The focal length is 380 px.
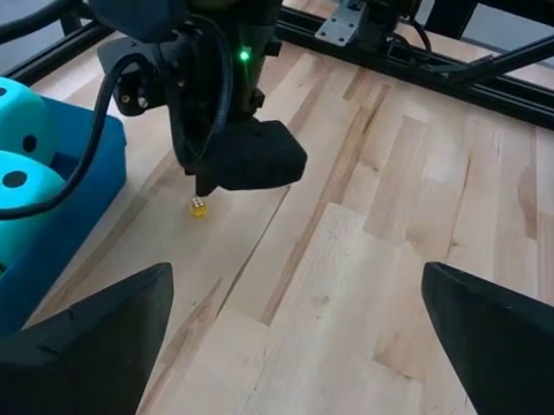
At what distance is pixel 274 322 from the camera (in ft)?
1.041

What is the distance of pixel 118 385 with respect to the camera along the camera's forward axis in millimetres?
74

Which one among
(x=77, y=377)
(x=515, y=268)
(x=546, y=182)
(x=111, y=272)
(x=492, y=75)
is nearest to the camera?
(x=77, y=377)

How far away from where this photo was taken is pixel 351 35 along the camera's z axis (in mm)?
581

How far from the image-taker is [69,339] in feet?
0.202

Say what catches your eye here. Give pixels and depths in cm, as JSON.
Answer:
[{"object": "blue tray", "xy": [79, 208], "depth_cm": 31.3}]

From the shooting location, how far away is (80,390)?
0.062 metres

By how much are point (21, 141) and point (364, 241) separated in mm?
340

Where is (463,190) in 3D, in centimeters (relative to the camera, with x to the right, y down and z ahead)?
(21.8, -2.0, 44.3)

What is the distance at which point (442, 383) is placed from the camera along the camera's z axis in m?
0.303

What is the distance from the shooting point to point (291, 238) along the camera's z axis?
14.65 inches

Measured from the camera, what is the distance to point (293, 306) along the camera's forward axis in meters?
0.329

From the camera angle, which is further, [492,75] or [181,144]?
[492,75]

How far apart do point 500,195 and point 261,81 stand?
33.9 centimetres

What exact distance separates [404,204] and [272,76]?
265mm

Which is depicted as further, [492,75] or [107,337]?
[492,75]

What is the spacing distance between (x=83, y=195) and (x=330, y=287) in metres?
0.233

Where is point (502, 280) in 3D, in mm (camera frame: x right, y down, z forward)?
(222, 72, 372)
